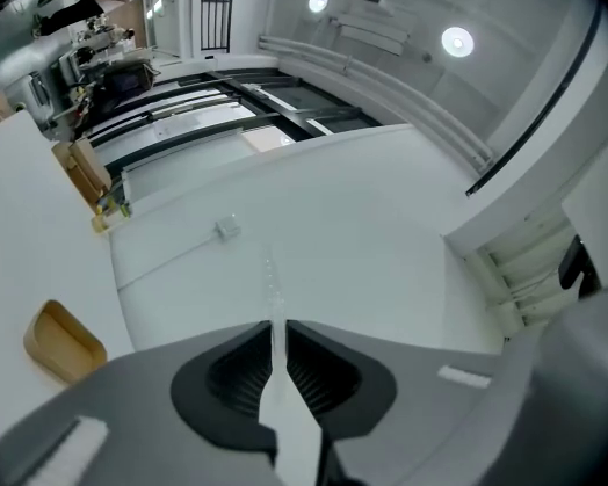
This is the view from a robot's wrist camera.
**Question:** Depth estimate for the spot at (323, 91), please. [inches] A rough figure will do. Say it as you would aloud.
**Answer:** one hundred seventeen inches

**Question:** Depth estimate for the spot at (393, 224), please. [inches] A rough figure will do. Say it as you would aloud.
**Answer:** forty inches

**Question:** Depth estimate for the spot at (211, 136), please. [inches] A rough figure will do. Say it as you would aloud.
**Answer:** fifty-nine inches

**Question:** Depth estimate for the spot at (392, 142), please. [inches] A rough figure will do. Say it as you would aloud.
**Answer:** sixty-seven inches

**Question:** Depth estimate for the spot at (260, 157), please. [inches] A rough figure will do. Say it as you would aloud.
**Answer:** thirty-nine inches

